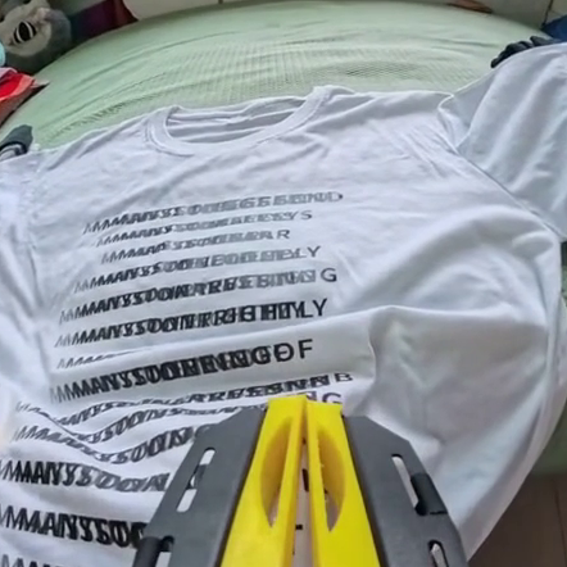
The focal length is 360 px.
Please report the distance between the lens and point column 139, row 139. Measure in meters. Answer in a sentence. Point column 139, row 139 lies at roughly 0.413 meters from the camera.
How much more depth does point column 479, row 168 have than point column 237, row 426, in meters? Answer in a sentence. Behind point column 237, row 426, at a greater camera distance, sits point column 479, row 168, by 0.204 meters.
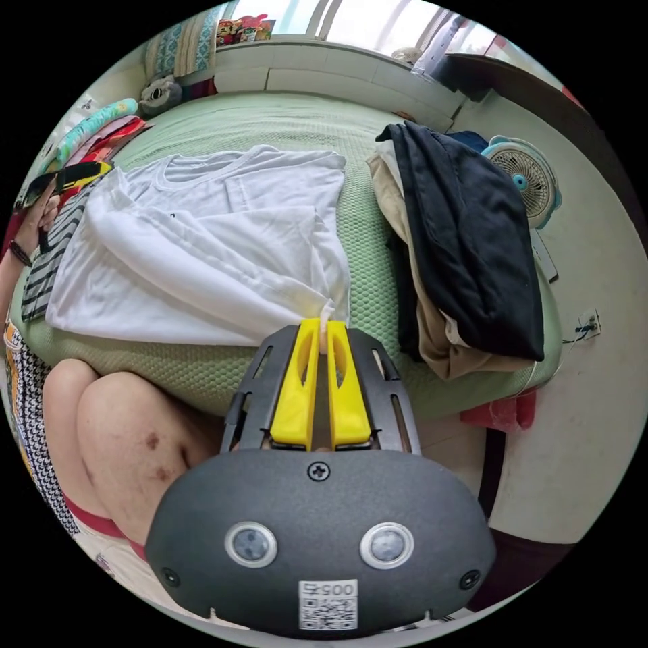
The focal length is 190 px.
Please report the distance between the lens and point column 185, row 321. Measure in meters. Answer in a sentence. Point column 185, row 321 lies at roughly 0.146 meters from the camera.
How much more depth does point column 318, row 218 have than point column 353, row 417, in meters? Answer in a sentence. Behind point column 353, row 417, at a greater camera distance, sits point column 318, row 218, by 0.120 meters.
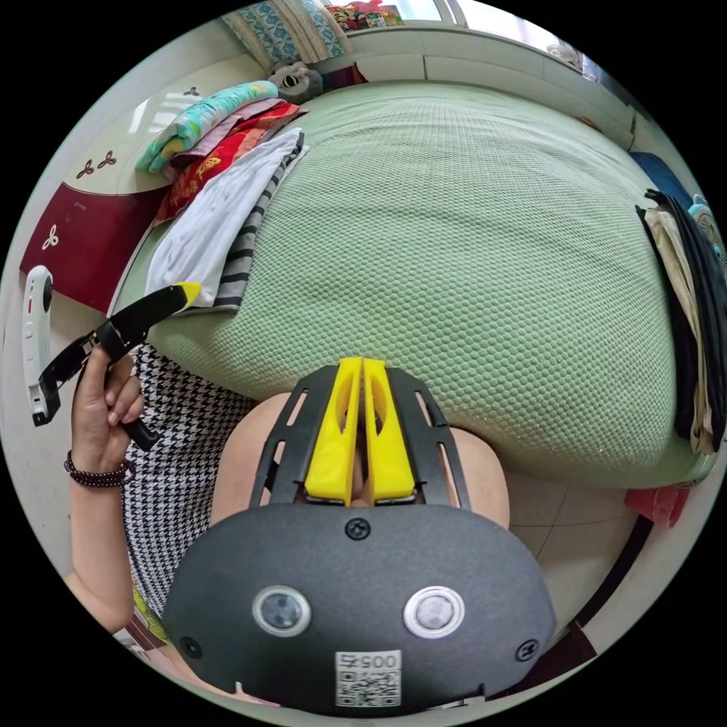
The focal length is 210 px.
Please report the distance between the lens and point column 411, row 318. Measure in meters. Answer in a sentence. Point column 411, row 318 lies at roughly 0.167 meters from the camera.
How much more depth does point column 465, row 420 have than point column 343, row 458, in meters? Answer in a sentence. Behind point column 343, row 458, at a greater camera distance, sits point column 465, row 420, by 0.085 meters.
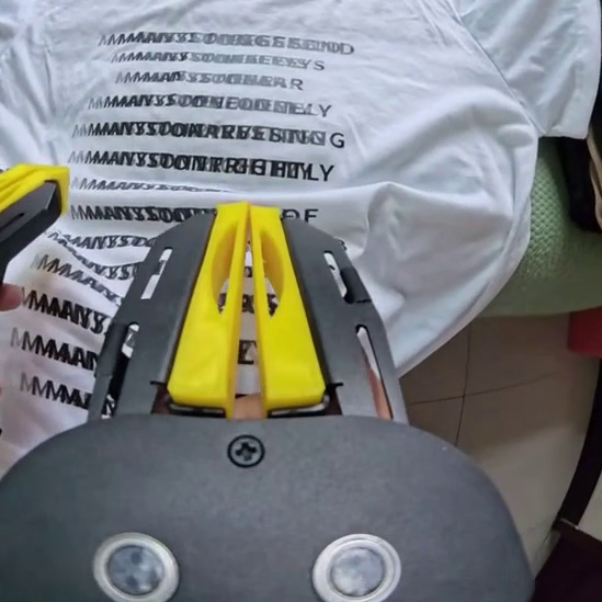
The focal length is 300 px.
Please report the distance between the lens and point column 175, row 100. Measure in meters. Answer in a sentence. Point column 175, row 100 lies at roughly 0.179 meters from the camera.
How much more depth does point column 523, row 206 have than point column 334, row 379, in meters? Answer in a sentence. Behind point column 334, row 379, at a greater camera distance, sits point column 523, row 206, by 0.135 meters.
